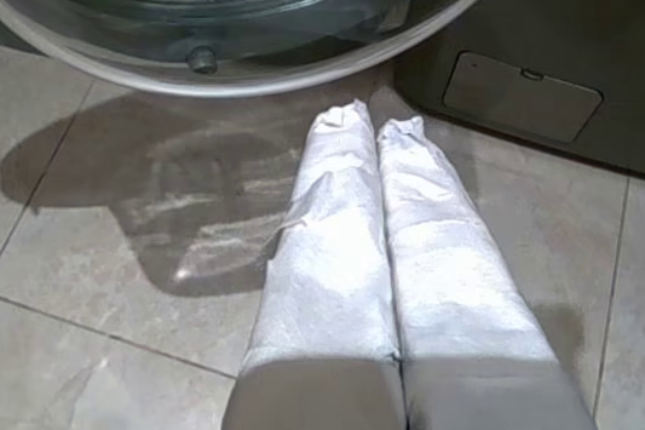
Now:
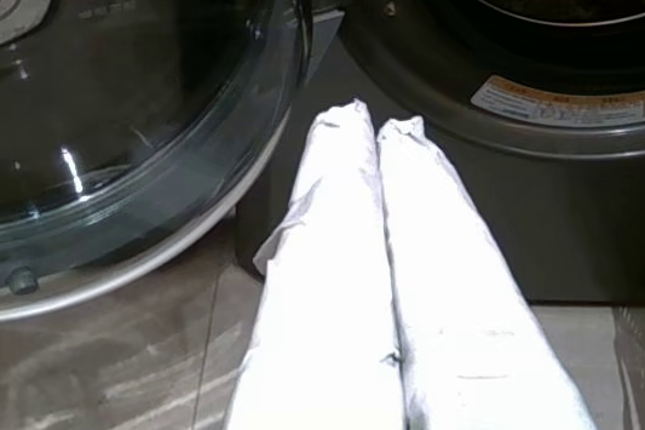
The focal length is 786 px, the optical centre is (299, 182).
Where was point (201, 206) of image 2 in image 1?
[412, 16]
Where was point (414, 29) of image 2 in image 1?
out of view
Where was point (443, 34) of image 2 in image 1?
out of view
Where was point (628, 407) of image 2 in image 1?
out of view
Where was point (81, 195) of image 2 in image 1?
out of view
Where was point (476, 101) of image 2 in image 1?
out of view
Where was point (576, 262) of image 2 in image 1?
out of view
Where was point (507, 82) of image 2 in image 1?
out of view
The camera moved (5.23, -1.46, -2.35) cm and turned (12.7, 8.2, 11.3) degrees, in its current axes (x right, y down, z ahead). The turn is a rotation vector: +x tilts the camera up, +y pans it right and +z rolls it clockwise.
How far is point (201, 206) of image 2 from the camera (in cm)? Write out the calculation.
Match in image 1: (412, 16)
Lens distortion: small
With the camera's turn undone = (412, 16) rotated by (-12.7, -8.2, -11.3) degrees = (281, 185)
Shift in x = 281 − 201 = 80 px
Pixels from centre = 281 − 299 = -18 px
Depth = (focal length × move right − pixels from centre × move ahead) ÷ shift = (786 × 5.23 − (-18) × (-2.35)) ÷ 80 = (4110.78 − 42.3) ÷ 80 = 4068.48 ÷ 80 = 50.9 cm
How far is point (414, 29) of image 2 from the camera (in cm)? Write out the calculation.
Match in image 1: out of view, so can't triangulate
Estimated depth ≈ 75.6 cm
